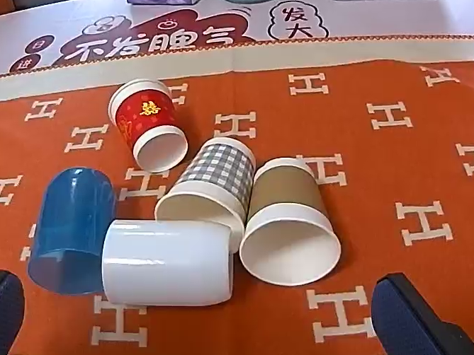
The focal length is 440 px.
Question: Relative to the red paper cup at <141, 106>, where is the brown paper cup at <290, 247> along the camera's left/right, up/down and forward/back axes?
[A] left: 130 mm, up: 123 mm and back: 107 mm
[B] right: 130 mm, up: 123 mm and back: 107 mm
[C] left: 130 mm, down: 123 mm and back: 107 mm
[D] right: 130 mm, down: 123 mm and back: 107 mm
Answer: D

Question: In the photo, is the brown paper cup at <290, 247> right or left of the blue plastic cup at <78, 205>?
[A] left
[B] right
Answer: B

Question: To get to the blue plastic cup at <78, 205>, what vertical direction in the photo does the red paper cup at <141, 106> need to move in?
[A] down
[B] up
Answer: A

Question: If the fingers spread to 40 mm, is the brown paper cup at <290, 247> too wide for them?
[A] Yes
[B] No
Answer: A

